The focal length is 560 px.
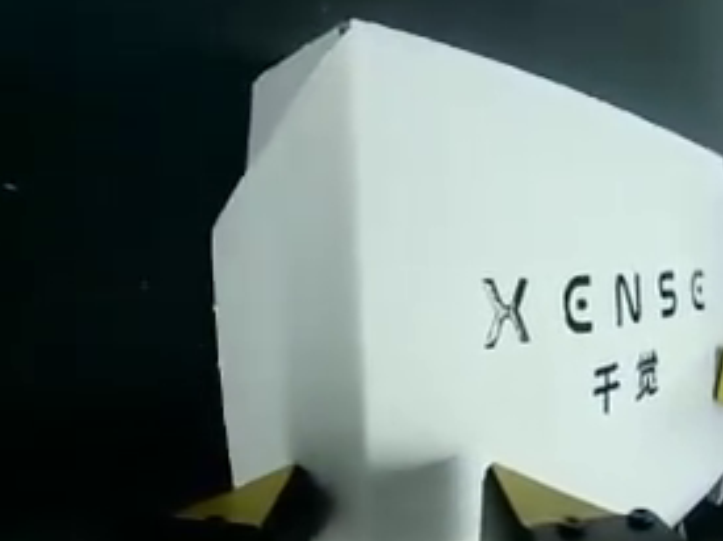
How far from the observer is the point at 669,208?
0.177 meters

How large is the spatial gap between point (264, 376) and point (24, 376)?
57mm

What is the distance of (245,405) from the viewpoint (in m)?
0.129

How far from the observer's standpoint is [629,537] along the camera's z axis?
0.246 feet

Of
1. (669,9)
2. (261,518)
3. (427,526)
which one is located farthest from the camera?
(669,9)

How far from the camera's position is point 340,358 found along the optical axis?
0.108m

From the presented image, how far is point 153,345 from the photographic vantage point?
0.410 ft

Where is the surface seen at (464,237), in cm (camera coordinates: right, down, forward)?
(2.2, -0.7, 11.9)

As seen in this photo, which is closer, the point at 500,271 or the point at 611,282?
the point at 500,271

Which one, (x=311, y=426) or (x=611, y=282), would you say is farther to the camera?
(x=611, y=282)

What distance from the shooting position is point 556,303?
0.137m

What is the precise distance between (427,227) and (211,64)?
6.7 centimetres

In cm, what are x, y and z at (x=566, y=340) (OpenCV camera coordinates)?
(5.5, 1.9, 14.1)

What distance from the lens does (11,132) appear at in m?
0.103

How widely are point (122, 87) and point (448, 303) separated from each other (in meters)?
0.089

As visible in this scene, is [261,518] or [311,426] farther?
[311,426]

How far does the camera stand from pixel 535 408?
13.2 centimetres

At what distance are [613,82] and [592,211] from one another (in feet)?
0.347

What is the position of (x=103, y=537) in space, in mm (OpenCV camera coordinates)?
(-67, 67, 119)

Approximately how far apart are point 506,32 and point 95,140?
0.459ft

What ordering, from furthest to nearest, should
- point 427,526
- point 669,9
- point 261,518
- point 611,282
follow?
point 669,9 > point 611,282 > point 427,526 > point 261,518

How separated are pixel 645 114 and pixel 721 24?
6.03 inches

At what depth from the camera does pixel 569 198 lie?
141 millimetres
